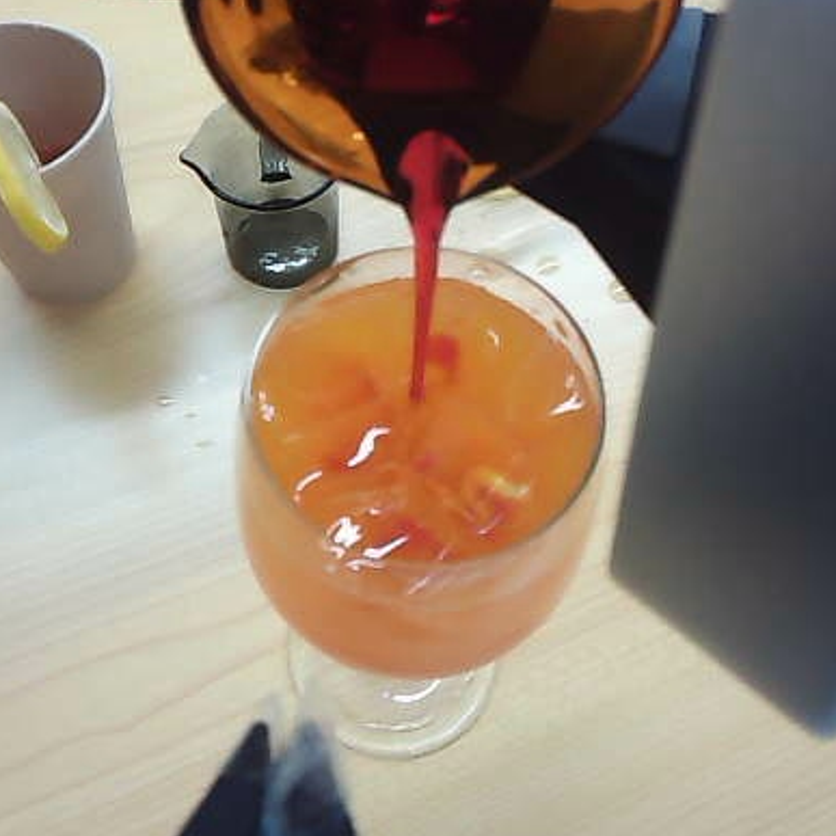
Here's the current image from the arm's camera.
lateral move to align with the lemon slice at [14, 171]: Left 10 centimetres.
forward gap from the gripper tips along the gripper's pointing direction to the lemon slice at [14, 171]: 23 centimetres.
